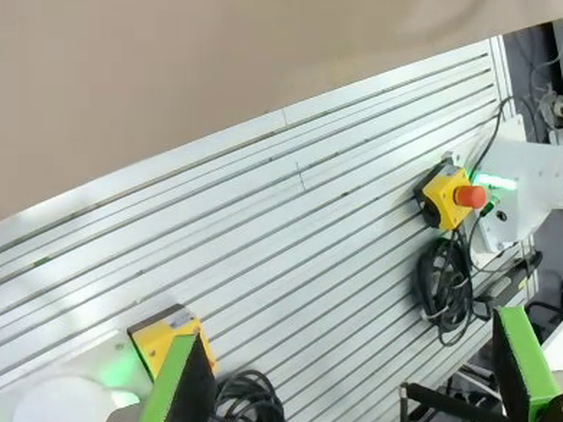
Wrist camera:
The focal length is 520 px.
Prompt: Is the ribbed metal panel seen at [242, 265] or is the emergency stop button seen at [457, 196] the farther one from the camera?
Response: emergency stop button

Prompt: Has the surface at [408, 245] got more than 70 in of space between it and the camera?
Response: No.

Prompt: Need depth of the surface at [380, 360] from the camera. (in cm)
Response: 84.3

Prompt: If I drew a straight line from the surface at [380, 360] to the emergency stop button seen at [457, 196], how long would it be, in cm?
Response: 30.1

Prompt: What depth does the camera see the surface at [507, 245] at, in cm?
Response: 90.2

